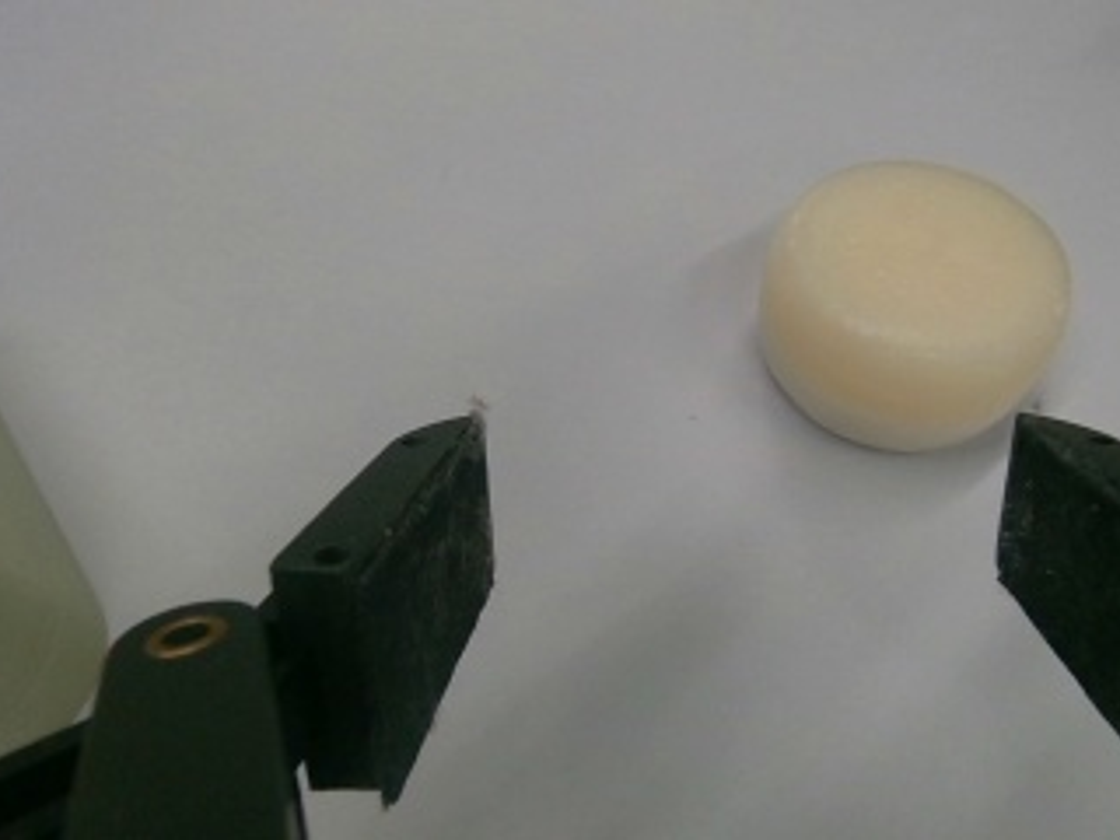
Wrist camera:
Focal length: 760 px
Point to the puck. (915, 302)
